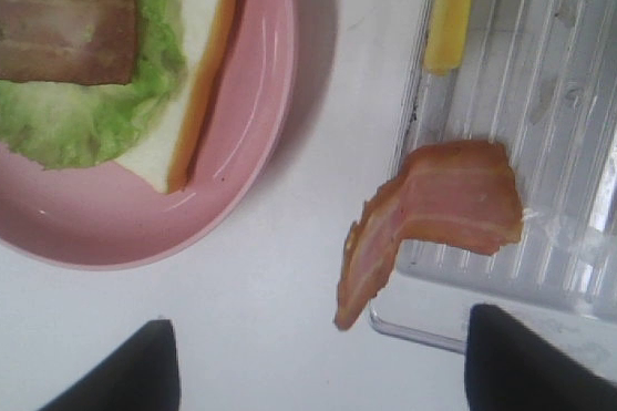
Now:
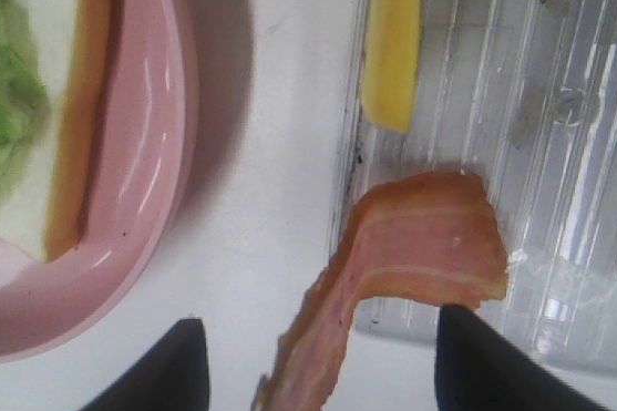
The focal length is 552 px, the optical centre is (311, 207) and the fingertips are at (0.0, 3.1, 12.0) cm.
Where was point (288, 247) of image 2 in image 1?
[349, 198]
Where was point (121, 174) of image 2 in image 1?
[227, 131]
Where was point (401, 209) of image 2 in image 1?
[441, 167]
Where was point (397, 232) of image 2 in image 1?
[436, 186]
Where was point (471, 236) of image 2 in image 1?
[494, 193]
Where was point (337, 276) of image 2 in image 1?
[393, 193]
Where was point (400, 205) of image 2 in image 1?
[441, 163]
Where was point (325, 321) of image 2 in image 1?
[385, 222]
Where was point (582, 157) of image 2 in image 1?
[582, 135]
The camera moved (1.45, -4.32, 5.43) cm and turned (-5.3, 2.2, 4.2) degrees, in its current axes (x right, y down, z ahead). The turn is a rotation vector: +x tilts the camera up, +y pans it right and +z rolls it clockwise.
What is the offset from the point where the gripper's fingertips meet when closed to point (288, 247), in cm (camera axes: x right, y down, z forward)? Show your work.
Same point in image 1: (349, 198)
Lens distortion: small
Without the rotation = (349, 198) rotated by (5.3, -2.2, -4.2) degrees = (325, 145)
Shift in y = 145 - 247 = -102 px
Pixels from centre = 145 - 207 = -62 px
Depth = (focal length * move down - pixels from centre * move ahead) / shift = (552 * (-4.32) - (-62) * 5.43) / (-102) = (-2384.64 - (-336.66)) / (-102) = -2047.98 / (-102) = 20.1 cm
Right of the camera = (x - centre x) * depth / focal length = (288 - 311) * 20.1 / 552 = -0.8 cm
Down from the camera = (y - centre y) * depth / focal length = (247 - 207) * 20.1 / 552 = 1.5 cm
Offset = (right, down, depth) - fingertips = (-0.8, 1.5, 20.1) - (0.0, 3.1, 12.0) = (-0.8, -1.6, 8.1) cm
If I closed now, would that point be between the fingertips? no
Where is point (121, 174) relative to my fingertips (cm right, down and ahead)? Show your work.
Same point in image 1: (227, 131)
Lens distortion: small
Without the rotation = (227, 131) rotated by (5.3, -2.2, -4.2) degrees = (196, 85)
Shift in y = 85 - 174 = -89 px
Pixels from centre = 85 - 207 = -122 px
Depth = (focal length * move down - pixels from centre * move ahead) / shift = (552 * (-4.32) - (-122) * 5.43) / (-89) = (-2384.64 - (-662.46)) / (-89) = -1722.18 / (-89) = 19.4 cm
Right of the camera = (x - centre x) * depth / focal length = (121 - 311) * 19.4 / 552 = -6.7 cm
Down from the camera = (y - centre y) * depth / focal length = (174 - 207) * 19.4 / 552 = -1.2 cm
Offset = (right, down, depth) - fingertips = (-6.7, -1.2, 19.4) - (0.0, 3.1, 12.0) = (-6.7, -4.3, 7.4) cm
If I closed now, would that point be between the fingertips? no
